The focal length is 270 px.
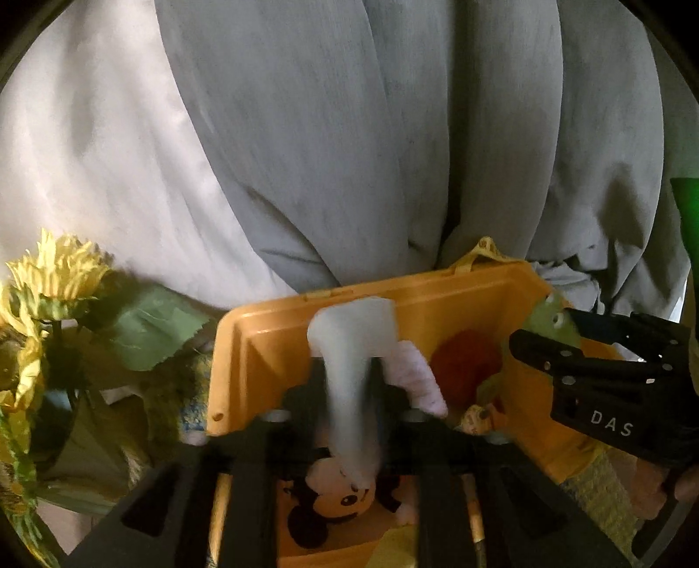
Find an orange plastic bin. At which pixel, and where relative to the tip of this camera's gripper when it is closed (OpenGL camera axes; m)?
[271, 341], offset (-0.059, -0.001, -0.074)

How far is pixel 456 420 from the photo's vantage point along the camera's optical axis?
218 mm

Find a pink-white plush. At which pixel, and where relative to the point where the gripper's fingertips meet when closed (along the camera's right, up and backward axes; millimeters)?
(419, 375), offset (58, -27, -69)

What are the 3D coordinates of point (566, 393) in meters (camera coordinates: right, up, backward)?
(0.085, -0.037, -0.072)

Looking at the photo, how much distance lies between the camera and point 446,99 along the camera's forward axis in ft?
0.497

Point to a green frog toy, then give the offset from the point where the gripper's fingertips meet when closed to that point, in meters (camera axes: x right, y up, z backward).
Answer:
(545,318), offset (0.112, 0.023, 0.011)

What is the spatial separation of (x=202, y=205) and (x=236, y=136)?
0.091 metres

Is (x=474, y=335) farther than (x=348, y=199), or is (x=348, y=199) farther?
(x=474, y=335)

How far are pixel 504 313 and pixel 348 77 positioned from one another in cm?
26.1

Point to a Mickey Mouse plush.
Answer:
[336, 498]

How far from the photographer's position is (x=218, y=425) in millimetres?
120

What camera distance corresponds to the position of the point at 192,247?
208 millimetres

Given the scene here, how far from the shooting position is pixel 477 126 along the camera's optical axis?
0.547ft

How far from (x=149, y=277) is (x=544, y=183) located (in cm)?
37.6

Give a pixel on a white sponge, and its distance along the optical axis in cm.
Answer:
[354,331], 12.7 cm

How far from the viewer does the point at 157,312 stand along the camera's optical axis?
0.173m

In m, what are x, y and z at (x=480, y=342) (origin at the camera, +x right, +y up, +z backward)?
(0.139, -0.047, -0.248)

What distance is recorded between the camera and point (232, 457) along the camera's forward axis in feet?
0.208

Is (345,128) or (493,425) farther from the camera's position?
(493,425)

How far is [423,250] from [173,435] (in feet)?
1.107

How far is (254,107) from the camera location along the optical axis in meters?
0.129

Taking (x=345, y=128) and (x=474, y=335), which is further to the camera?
(x=474, y=335)
